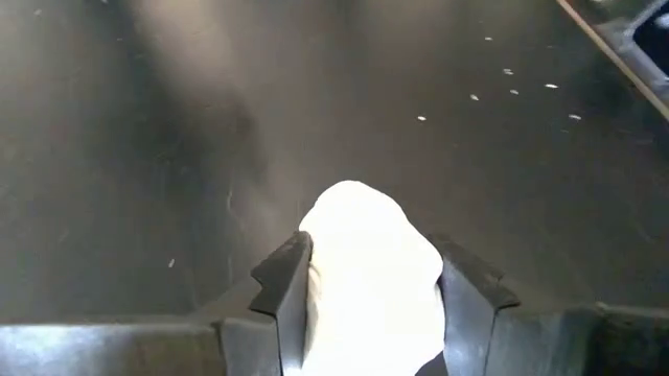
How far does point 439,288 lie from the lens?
0.090 m

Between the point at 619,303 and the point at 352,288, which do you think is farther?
the point at 619,303

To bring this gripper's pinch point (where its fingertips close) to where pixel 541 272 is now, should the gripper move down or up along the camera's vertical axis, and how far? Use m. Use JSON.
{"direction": "down", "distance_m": 0.020}

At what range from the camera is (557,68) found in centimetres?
21.1

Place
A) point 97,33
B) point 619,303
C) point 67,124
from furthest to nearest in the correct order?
point 97,33 > point 67,124 > point 619,303

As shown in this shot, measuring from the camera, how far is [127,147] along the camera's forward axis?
0.584 ft

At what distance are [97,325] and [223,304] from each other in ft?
0.095

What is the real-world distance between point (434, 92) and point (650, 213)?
5.14 inches

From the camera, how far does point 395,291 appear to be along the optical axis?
0.294 feet

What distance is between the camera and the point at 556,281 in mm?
161

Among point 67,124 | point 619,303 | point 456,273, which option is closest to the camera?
point 456,273

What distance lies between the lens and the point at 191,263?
15.7cm

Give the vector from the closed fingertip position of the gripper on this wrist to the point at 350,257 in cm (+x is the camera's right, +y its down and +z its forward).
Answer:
(-0.6, 0.0, -1.4)

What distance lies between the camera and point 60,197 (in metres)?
0.166

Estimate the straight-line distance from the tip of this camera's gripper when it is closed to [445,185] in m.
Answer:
0.085

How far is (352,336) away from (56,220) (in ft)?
0.524

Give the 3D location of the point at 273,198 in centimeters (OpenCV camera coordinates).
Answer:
(-3.2, 0.4, 17.1)

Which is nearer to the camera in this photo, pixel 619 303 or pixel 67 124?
pixel 619 303

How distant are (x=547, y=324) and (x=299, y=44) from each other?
200 millimetres

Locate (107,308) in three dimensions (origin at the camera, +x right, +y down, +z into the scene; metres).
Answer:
(-0.101, 0.052, 0.148)

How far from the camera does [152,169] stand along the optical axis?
0.571 feet

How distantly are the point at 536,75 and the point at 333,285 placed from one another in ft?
0.645

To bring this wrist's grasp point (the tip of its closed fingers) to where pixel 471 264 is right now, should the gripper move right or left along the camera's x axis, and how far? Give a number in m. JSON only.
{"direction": "right", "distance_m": 0.022}

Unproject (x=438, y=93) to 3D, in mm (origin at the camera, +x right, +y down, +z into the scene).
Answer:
(60, -58, 200)

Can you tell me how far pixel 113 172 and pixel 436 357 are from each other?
180 mm

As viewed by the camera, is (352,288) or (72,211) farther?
(72,211)

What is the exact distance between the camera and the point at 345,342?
3.45 inches
